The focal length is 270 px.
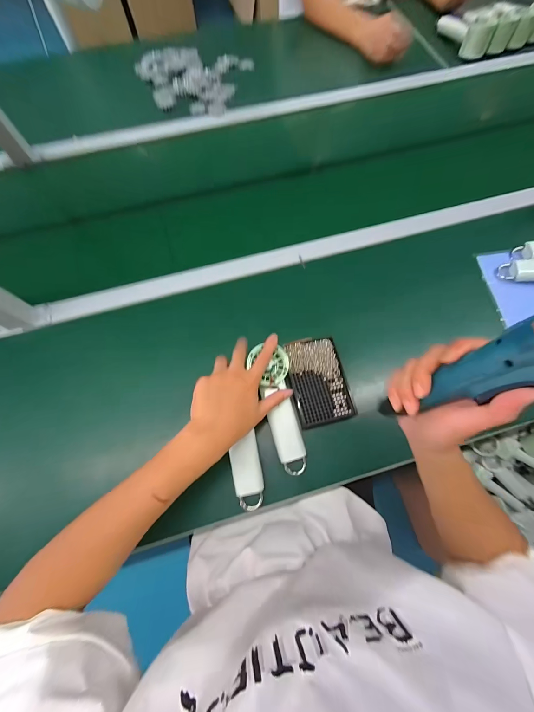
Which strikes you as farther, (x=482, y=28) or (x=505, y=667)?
(x=482, y=28)

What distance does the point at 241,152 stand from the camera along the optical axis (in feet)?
2.939

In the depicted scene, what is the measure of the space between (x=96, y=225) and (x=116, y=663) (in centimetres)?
93.8

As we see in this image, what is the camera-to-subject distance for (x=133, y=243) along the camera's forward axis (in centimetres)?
89.7

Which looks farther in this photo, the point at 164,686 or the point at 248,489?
the point at 248,489

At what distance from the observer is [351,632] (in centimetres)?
25.6

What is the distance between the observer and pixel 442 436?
0.824ft

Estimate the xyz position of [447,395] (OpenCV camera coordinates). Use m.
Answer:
(0.161, 0.035, 0.244)

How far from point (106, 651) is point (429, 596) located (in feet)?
1.019

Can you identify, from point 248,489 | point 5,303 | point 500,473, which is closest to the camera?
point 248,489

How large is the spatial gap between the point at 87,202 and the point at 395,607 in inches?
41.04

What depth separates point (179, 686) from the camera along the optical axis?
240 mm

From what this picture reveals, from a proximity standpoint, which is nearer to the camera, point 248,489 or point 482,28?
point 248,489

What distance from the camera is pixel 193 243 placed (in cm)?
103.9

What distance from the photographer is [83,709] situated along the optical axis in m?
0.202

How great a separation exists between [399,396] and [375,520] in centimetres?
34.3

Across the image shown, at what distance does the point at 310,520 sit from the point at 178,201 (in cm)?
99.1

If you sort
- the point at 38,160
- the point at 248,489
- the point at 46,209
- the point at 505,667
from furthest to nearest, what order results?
the point at 46,209 > the point at 38,160 > the point at 248,489 > the point at 505,667

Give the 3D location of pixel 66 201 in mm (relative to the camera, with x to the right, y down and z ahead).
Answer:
(-534, -412, 728)

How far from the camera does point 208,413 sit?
336 mm

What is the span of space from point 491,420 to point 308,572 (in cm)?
31.5

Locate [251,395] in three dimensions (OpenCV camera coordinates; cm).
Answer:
(-2.0, 5.3, 36.8)

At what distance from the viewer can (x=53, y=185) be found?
0.694 meters
